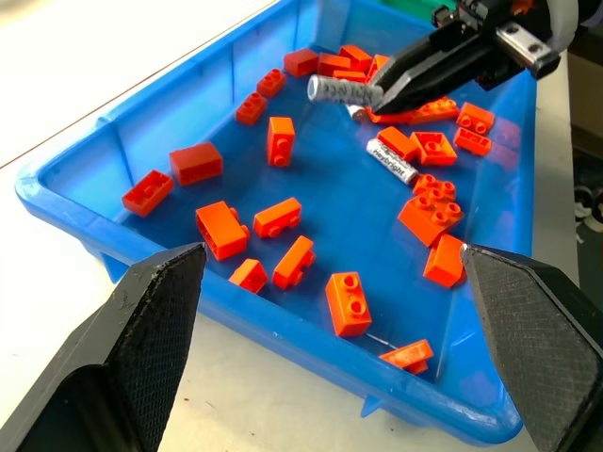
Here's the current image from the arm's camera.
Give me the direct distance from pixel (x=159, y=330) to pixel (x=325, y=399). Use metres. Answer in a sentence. It's about 0.13 meters.
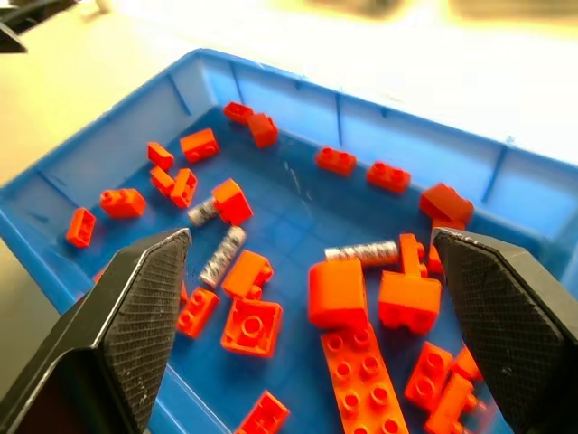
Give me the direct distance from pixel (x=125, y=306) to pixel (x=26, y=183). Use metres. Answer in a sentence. It's about 0.28 meters.
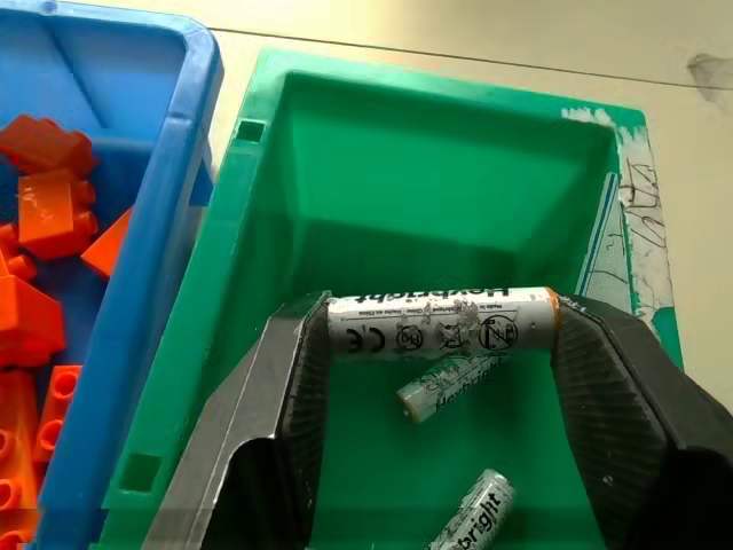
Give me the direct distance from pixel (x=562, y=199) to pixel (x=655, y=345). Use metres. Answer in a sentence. It's about 0.10 meters.
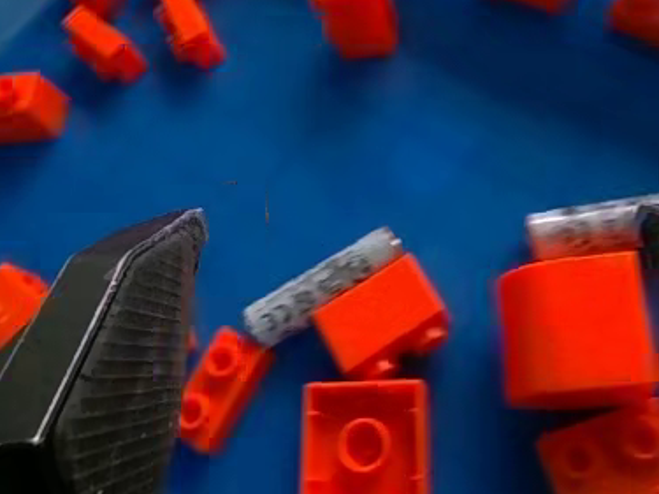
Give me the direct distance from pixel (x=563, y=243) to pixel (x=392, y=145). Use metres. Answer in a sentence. It's about 0.07 meters.
